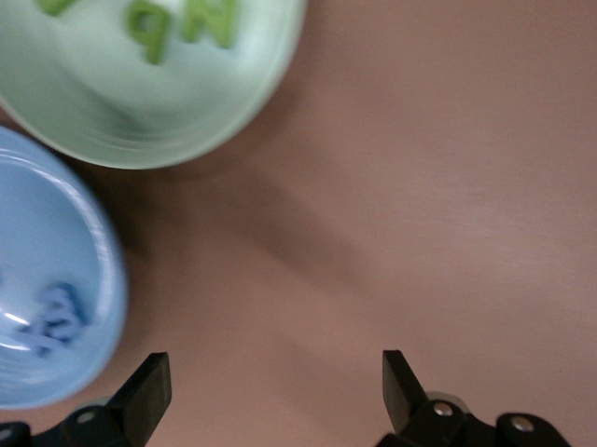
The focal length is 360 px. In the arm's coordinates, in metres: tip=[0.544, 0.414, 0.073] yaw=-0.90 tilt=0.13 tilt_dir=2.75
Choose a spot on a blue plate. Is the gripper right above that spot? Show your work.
Blue plate: at (62, 283)
Where the gripper would land: (296, 294)
Offset right in the image ≈ -0.166 m
Offset up in the image ≈ 0.003 m
Image right, in the arm's axes = (cos(yaw), sin(yaw)) = (cos(-0.90), sin(-0.90)) = (0.622, -0.783)
Image up, in the arm's axes = (-sin(yaw), cos(yaw)) = (0.783, 0.622)
Move = offset right × image right + offset up × image up = -0.166 × (0.622, -0.783) + 0.003 × (0.783, 0.622) = (-0.101, 0.132) m
New position = tip + move = (0.544, 0.414) + (-0.101, 0.132) = (0.443, 0.546) m
Distance to move = √((-0.101)² + 0.132²) = 0.166 m
Lined up (within 0.02 m)? 0.166 ≥ 0.02, so no
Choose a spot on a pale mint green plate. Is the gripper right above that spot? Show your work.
Pale mint green plate: at (79, 84)
Where the gripper would land: (296, 294)
Offset right in the image ≈ -0.131 m
Offset up in the image ≈ 0.136 m
Image right, in the arm's axes = (cos(yaw), sin(yaw)) = (cos(-0.90), sin(-0.90)) = (0.622, -0.783)
Image up, in the arm's axes = (-sin(yaw), cos(yaw)) = (0.783, 0.622)
Move = offset right × image right + offset up × image up = -0.131 × (0.622, -0.783) + 0.136 × (0.783, 0.622) = (0.025, 0.187) m
New position = tip + move = (0.544, 0.414) + (0.025, 0.187) = (0.569, 0.601) m
Distance to move = √(0.025² + 0.187²) = 0.189 m
Lined up (within 0.02 m)? 0.189 ≥ 0.02, so no
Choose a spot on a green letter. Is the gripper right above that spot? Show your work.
Green letter: at (147, 19)
Where the gripper would land: (296, 294)
Offset right in the image ≈ -0.085 m
Offset up in the image ≈ 0.171 m
Image right, in the arm's axes = (cos(yaw), sin(yaw)) = (cos(-0.90), sin(-0.90)) = (0.622, -0.783)
Image up, in the arm's axes = (-sin(yaw), cos(yaw)) = (0.783, 0.622)
Move = offset right × image right + offset up × image up = -0.085 × (0.622, -0.783) + 0.171 × (0.783, 0.622) = (0.081, 0.173) m
New position = tip + move = (0.544, 0.414) + (0.081, 0.173) = (0.625, 0.587) m
Distance to move = √(0.081² + 0.173²) = 0.191 m
Lined up (within 0.02 m)? 0.191 ≥ 0.02, so no
